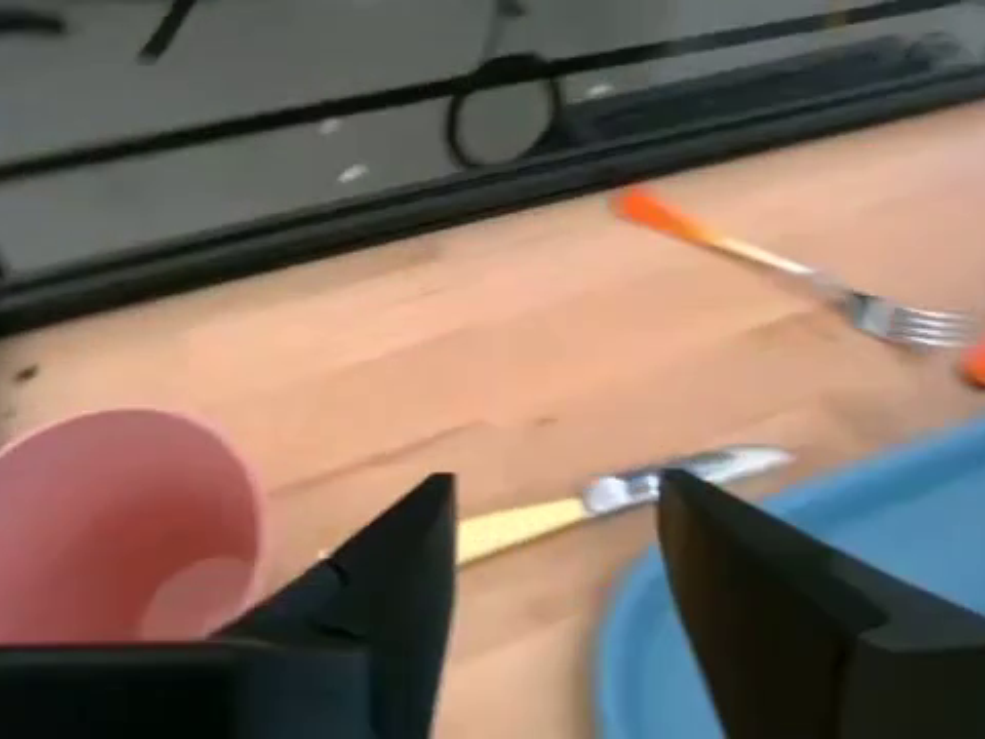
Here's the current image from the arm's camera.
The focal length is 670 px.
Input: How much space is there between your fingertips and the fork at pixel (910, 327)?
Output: Distance is 0.326 meters.
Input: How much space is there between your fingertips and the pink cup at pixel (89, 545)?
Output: Distance is 0.175 meters.
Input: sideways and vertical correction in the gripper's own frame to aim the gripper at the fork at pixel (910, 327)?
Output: Go 0.213 meters right and 0.040 meters down.
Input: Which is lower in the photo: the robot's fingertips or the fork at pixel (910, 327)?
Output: The robot's fingertips are lower in the photo.
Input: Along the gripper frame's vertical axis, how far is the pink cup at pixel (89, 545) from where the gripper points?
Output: You'd move 0.067 meters down.
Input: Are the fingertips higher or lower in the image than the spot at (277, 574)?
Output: The fingertips are higher in the image.
